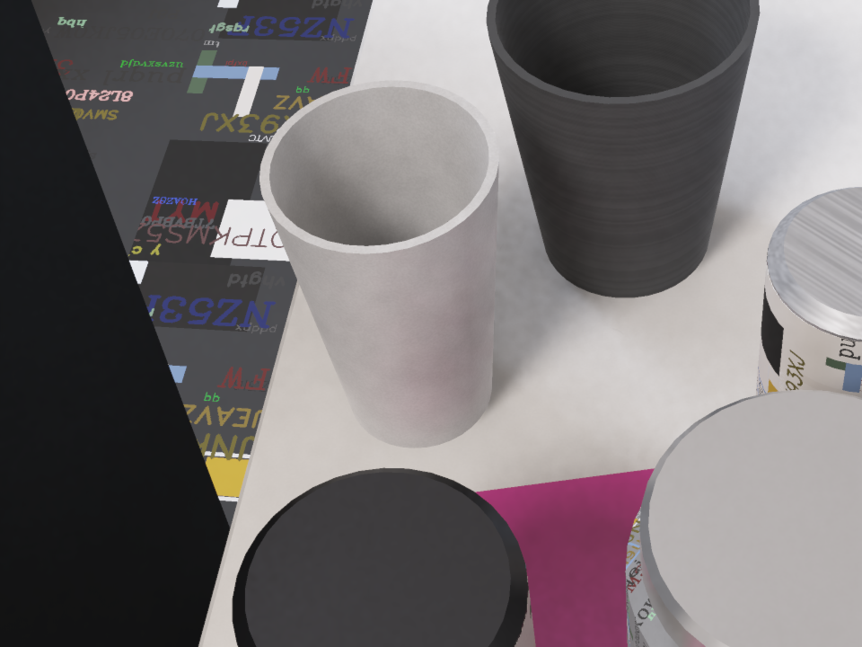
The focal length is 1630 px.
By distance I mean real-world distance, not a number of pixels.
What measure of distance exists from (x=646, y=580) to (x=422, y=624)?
0.059 meters

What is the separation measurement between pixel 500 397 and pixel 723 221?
114 mm

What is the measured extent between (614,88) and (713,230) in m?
0.065

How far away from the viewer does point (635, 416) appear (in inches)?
22.12

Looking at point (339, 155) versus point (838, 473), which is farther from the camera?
point (339, 155)

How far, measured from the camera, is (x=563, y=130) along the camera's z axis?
52.2 cm

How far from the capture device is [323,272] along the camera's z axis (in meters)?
0.484

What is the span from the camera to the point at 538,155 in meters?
0.546

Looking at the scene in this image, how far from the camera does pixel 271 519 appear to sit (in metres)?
0.421

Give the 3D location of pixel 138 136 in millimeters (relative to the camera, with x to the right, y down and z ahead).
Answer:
(-285, -182, 1592)

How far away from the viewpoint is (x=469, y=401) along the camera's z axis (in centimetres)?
55.2

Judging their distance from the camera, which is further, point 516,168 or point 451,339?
point 516,168

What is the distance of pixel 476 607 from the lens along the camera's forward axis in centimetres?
39.5

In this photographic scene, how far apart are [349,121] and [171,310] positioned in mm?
949

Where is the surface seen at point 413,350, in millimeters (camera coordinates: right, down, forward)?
(-5, 8, 512)

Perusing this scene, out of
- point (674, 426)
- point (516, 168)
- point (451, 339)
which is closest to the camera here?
point (451, 339)

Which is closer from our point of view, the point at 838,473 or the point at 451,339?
the point at 838,473

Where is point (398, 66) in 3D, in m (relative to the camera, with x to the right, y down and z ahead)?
(-0.014, -0.108, 0.687)

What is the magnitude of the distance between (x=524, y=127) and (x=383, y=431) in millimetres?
114

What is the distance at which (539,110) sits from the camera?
52.2 cm

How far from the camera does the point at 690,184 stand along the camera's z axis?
0.547 metres

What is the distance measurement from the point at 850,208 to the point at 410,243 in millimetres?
123

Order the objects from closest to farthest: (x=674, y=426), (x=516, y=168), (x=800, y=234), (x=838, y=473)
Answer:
(x=838, y=473), (x=800, y=234), (x=674, y=426), (x=516, y=168)
